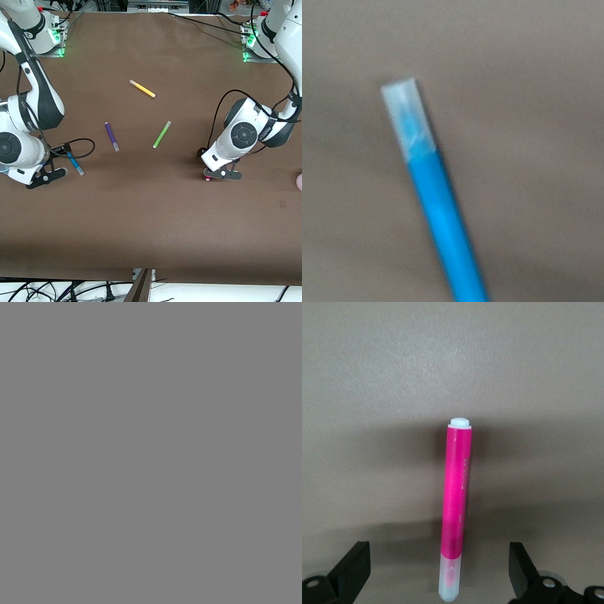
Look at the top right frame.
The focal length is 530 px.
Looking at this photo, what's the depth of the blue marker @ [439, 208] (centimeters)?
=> 26.0 centimeters.
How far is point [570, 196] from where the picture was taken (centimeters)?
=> 25.5 centimeters.
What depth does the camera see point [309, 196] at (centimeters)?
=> 27.9 centimeters.
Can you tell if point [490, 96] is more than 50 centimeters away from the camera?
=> Nope.
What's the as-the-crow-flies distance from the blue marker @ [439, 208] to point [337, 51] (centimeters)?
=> 8.7 centimeters.
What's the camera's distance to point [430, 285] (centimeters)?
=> 28.6 centimeters.
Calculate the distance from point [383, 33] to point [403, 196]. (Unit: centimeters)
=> 8.0 centimeters.
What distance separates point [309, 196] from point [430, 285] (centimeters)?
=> 7.7 centimeters.
